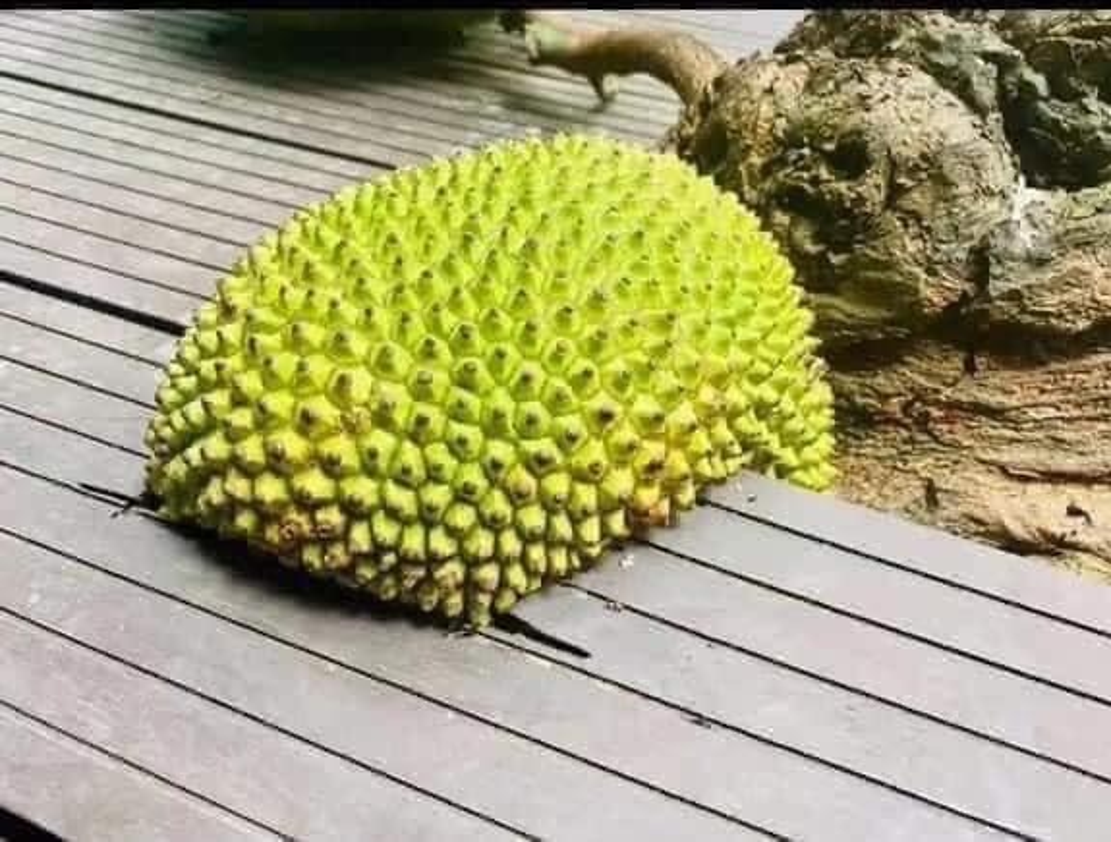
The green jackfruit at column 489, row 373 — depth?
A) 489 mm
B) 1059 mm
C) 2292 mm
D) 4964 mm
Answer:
B)
